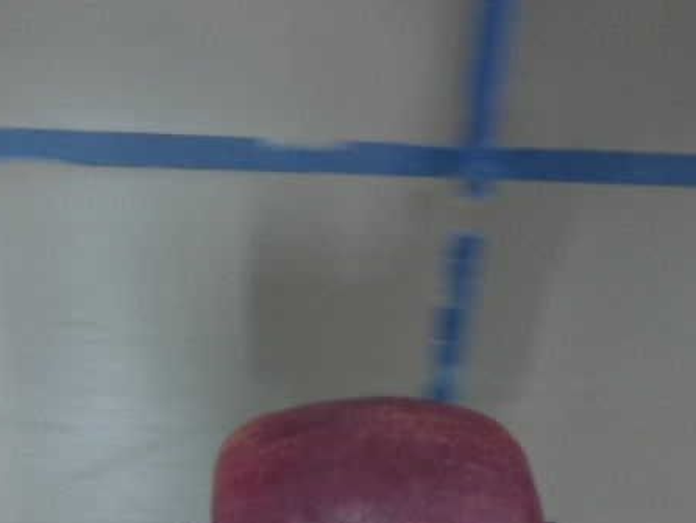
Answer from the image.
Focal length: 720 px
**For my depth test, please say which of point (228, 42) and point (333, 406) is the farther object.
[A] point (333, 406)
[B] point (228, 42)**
B

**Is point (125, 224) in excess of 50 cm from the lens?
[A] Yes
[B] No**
B

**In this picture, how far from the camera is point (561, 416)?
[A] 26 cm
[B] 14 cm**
A

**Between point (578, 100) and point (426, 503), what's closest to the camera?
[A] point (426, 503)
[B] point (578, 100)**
A

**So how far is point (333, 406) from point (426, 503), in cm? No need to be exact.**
3 cm.

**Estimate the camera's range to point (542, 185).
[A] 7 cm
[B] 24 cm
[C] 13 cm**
B

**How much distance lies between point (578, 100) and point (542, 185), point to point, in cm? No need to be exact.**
3 cm.

